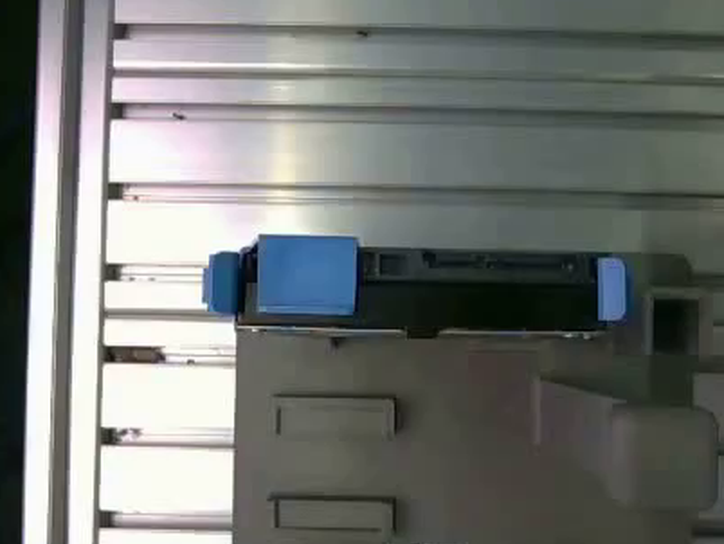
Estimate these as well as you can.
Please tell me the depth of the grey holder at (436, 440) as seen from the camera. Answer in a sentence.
The grey holder at (436, 440) sits 33.0 cm from the camera.
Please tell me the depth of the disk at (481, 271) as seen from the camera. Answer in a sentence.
The disk at (481, 271) sits 19.1 cm from the camera.
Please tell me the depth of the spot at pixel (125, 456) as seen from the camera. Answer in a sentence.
The spot at pixel (125, 456) sits 34.2 cm from the camera.
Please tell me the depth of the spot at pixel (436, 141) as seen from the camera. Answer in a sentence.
The spot at pixel (436, 141) sits 35.1 cm from the camera.
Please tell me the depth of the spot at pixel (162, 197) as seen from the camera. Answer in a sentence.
The spot at pixel (162, 197) sits 35.5 cm from the camera.
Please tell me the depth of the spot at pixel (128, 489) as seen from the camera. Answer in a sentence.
The spot at pixel (128, 489) sits 34.1 cm from the camera.
